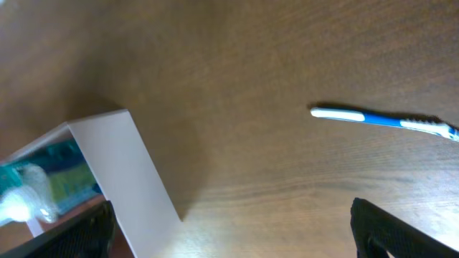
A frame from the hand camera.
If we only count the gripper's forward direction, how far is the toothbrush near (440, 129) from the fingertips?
The toothbrush near (440, 129) is 4.6 inches ahead.
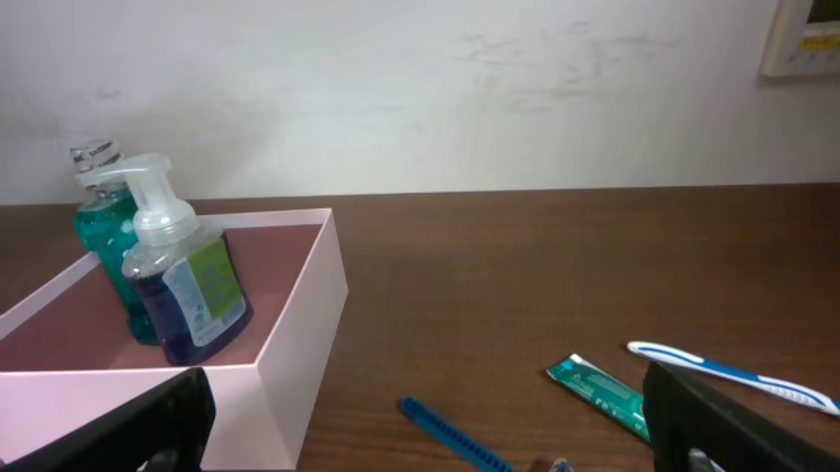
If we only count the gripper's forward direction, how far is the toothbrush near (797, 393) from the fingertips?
The toothbrush near (797, 393) is 5.4 inches ahead.
